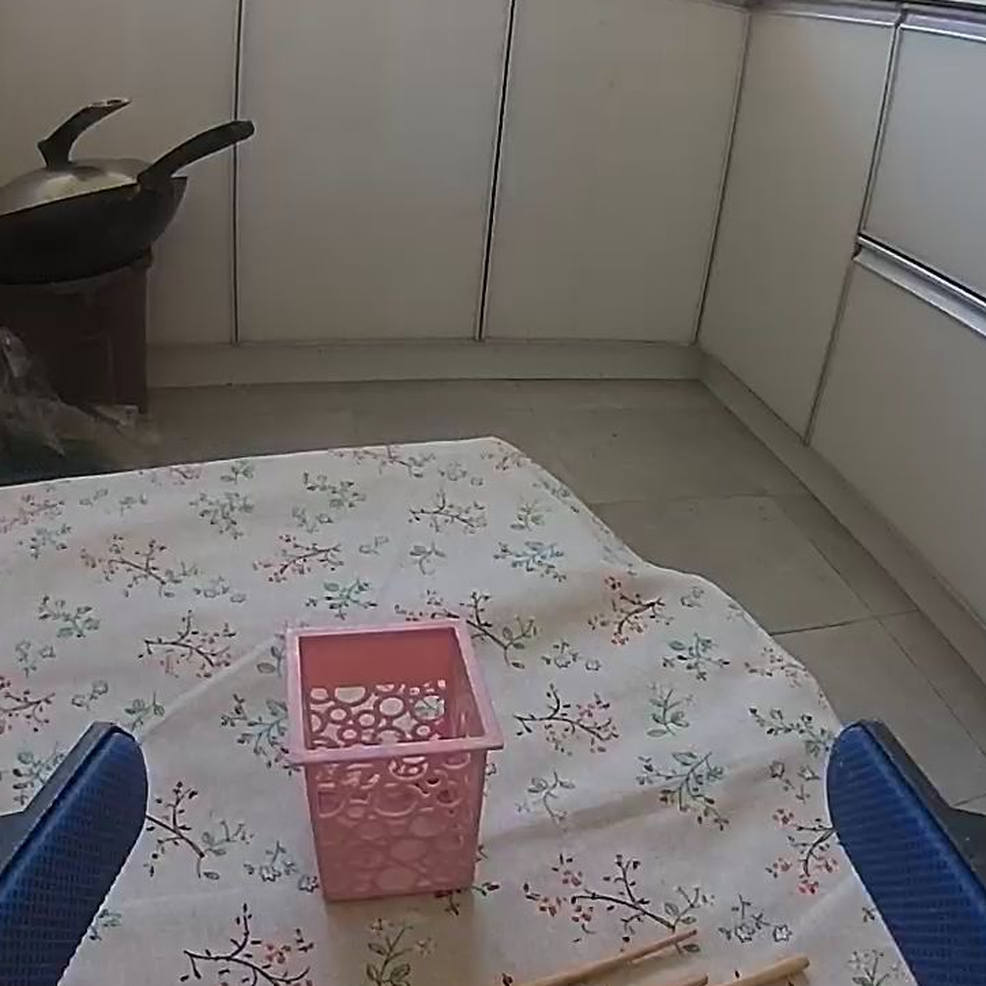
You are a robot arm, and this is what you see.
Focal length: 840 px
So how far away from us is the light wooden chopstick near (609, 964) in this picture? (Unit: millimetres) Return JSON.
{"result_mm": 311}
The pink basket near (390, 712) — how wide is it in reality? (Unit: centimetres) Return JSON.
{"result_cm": 6.9}
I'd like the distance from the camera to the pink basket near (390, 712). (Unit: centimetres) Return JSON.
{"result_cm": 34.9}
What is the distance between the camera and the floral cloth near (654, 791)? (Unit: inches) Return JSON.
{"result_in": 15.6}
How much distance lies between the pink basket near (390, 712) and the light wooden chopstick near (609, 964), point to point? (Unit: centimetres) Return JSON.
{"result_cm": 14.4}
